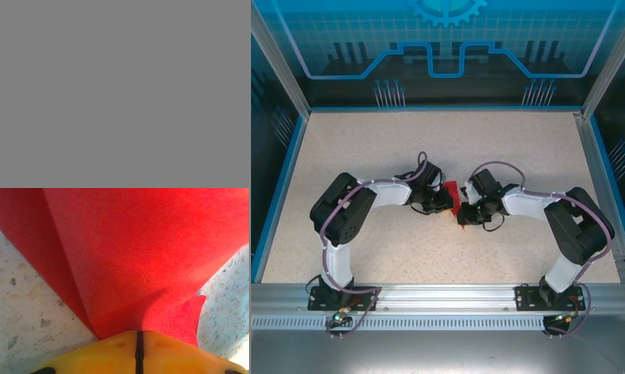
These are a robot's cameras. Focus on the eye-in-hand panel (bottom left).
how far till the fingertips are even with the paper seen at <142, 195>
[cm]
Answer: 0.7 centimetres
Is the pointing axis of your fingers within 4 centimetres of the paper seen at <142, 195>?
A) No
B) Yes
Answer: A
